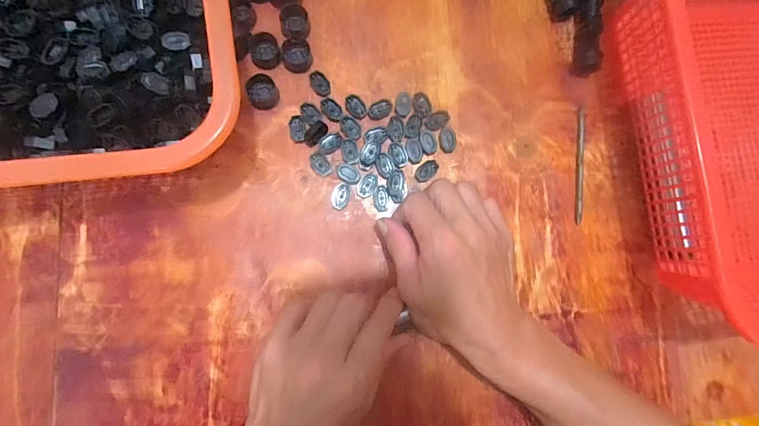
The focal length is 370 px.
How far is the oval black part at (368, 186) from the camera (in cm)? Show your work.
Opposite edges: (374, 174), (360, 197)
True size ~ 2.4 cm
Size in pixels = sqrt((374 - 360)**2 + (197 - 174)**2) = 27 px
Distance = focal length * true size / size in pixels = 370 * 2.4 / 27 = 32.9 cm
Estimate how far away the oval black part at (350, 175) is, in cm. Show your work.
Opposite edges: (336, 174), (361, 174)
True size ~ 2.1 cm
Size in pixels = 361 - 336 = 25 px
Distance = focal length * true size / size in pixels = 370 * 2.1 / 25 = 31.1 cm
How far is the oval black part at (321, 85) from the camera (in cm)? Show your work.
Opposite edges: (311, 72), (328, 95)
True size ~ 2.5 cm
Size in pixels = sqrt((328 - 311)**2 + (95 - 72)**2) = 29 px
Distance = focal length * true size / size in pixels = 370 * 2.5 / 29 = 31.9 cm
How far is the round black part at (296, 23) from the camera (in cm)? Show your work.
Opposite edges: (295, 3), (295, 38)
True size ~ 3.1 cm
Size in pixels = 38 - 3 = 35 px
Distance = focal length * true size / size in pixels = 370 * 3.1 / 35 = 32.8 cm
